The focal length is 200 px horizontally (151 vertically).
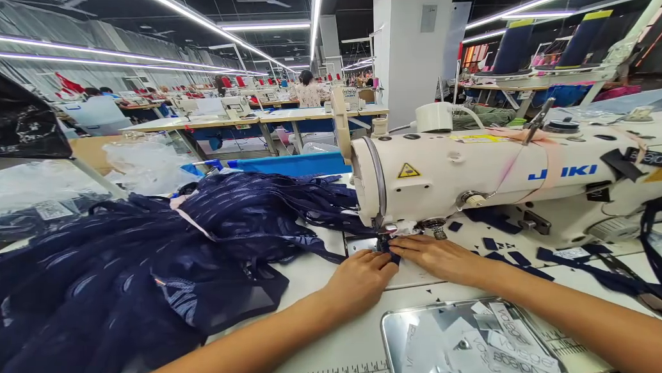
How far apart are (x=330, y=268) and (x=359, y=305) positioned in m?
0.095

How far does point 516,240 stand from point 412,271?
7.97 inches

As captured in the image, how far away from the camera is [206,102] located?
1.870 meters

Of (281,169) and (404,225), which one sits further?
(281,169)

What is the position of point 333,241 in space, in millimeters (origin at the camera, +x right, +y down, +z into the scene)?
(5, 134, 373)

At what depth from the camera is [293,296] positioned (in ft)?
0.948

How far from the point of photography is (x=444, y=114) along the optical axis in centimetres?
22.0

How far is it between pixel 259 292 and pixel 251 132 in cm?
208.3

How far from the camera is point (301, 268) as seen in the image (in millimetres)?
330

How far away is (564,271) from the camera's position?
0.255 m

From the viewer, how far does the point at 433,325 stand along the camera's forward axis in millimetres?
227

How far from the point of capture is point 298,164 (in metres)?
0.865

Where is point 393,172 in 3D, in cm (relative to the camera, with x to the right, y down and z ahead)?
(5.6, -1.7, 17.6)

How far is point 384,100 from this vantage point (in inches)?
81.60

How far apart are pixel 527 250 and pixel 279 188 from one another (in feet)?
1.467

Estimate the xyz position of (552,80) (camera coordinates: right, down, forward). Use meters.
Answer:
(0.496, -0.317, 0.402)

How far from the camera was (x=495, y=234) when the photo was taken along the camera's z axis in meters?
0.328

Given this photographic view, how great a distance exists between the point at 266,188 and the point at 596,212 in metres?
0.486

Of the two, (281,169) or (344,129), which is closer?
(344,129)

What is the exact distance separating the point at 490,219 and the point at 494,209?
0.035 meters
